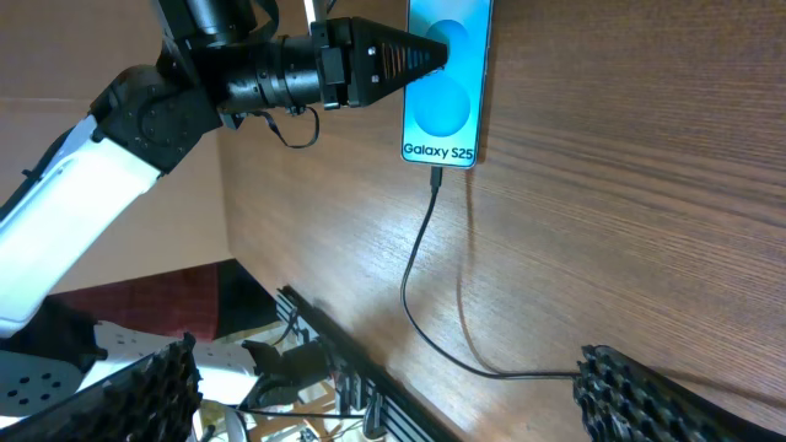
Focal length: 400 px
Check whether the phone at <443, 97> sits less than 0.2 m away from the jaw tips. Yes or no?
No.

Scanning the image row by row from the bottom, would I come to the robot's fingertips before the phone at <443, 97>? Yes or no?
Yes.

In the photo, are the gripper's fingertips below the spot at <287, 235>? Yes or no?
Yes.

